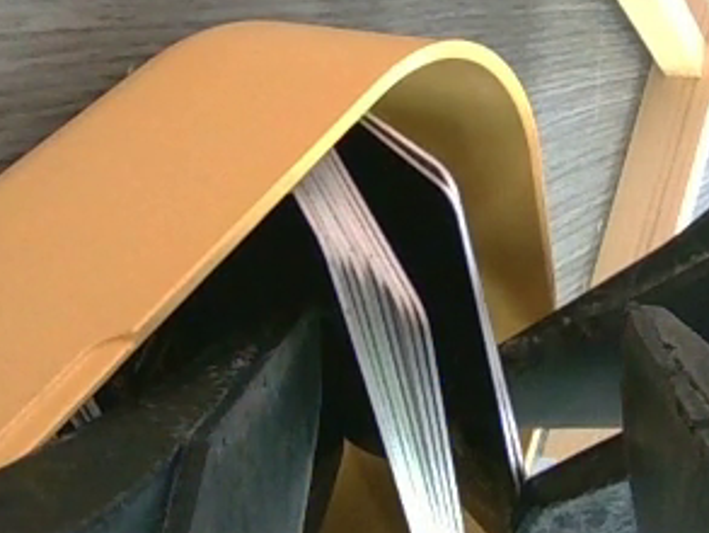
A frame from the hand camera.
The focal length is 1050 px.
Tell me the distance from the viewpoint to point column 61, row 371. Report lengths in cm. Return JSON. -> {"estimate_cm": 10.0}
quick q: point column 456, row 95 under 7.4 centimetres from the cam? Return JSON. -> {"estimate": false}
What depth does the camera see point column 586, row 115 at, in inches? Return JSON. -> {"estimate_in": 11.7}
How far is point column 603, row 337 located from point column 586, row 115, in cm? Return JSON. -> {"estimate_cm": 14.2}
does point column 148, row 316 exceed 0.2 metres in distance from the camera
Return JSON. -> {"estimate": false}
